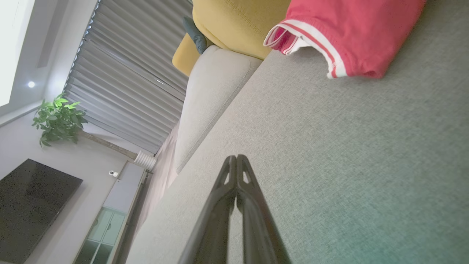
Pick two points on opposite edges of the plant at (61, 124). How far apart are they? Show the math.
Real size ≈ 64.7 cm
Endpoints: (52, 102), (68, 141)
Apparent size = √((68 − 52)² + (141 − 102)²) = 42 px
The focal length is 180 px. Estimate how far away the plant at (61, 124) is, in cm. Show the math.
Depth = focal length × real size / apparent size = 180 × 64.7 / 42 = 277.3 cm
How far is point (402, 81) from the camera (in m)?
0.134
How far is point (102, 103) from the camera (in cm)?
362.1
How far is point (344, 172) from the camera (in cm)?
14.0
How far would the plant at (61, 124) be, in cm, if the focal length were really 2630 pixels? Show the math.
Depth = focal length × real size / apparent size = 2630 × 64.7 / 42 = 4051.5 cm
